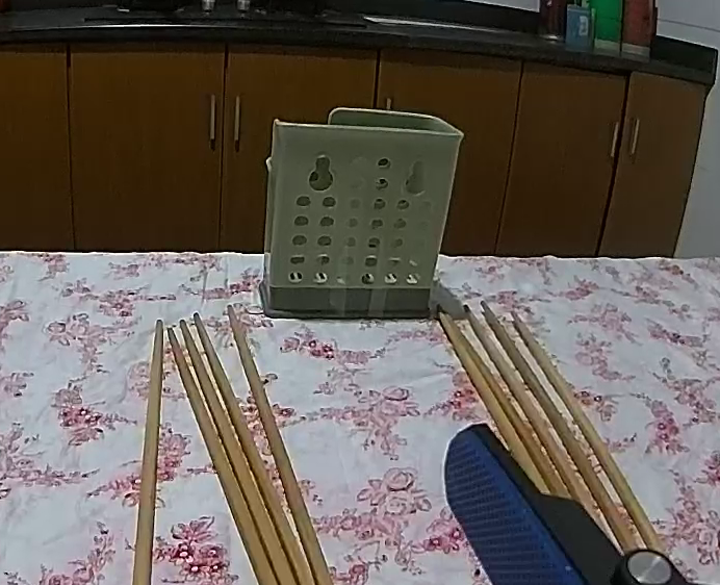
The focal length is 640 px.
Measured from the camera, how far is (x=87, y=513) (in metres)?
0.27

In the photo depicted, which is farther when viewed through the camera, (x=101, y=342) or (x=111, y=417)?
(x=101, y=342)

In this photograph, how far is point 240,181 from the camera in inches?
62.62

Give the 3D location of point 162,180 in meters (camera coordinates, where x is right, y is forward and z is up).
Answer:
(-0.488, 1.534, 0.281)

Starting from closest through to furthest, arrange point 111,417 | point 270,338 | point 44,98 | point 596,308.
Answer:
1. point 111,417
2. point 270,338
3. point 596,308
4. point 44,98

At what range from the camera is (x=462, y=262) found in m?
0.61

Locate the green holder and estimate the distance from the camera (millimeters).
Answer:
(361,209), 453 millimeters

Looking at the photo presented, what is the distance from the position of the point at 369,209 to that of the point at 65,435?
0.835ft

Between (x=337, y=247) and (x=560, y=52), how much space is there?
149.1 cm

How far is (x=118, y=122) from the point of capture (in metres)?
1.44

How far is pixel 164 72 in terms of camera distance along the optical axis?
1414 mm

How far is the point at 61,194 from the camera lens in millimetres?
1474

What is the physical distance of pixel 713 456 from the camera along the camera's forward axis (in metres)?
0.38

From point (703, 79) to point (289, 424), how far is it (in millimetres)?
2033

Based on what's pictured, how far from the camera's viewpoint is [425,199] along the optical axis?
0.46 m

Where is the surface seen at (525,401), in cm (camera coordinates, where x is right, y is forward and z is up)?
(11.4, 41.8, -7.2)

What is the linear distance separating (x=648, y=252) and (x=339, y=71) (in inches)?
49.12

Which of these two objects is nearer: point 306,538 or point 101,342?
point 306,538
